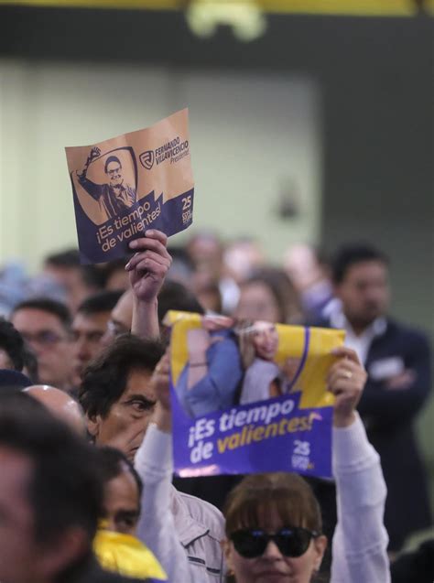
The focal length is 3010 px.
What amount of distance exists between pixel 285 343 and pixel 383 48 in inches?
1024

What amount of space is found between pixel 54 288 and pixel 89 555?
536 inches

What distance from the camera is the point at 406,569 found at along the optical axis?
27.6 ft

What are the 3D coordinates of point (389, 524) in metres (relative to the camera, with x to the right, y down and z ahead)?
(0.78, 1.05, 13.58)

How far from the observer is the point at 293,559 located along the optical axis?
6879 mm

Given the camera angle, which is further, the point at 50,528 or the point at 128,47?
the point at 128,47

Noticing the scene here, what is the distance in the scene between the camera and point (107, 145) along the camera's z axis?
24.5 feet

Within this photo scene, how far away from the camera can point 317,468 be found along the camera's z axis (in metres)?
6.97

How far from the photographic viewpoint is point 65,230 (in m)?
33.4

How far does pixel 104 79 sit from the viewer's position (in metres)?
33.2

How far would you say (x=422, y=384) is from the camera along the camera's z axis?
14.8 meters

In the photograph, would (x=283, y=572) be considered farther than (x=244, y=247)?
No

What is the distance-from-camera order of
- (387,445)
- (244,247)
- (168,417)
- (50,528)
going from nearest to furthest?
(50,528) < (168,417) < (387,445) < (244,247)

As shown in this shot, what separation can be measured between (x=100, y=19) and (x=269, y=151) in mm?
3521

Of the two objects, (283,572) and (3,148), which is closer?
(283,572)

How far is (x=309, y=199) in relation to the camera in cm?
3452

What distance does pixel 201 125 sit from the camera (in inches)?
1354

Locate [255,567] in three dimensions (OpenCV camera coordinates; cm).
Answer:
(9, 62, 681)

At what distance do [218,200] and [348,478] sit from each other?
27.6 meters

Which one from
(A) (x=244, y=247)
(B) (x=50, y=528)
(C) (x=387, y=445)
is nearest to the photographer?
(B) (x=50, y=528)

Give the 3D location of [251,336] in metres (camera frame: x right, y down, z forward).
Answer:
(0.08, 0.10, 6.92)

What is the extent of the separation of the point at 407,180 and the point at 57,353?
21.3m

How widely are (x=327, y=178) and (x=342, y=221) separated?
1.93ft
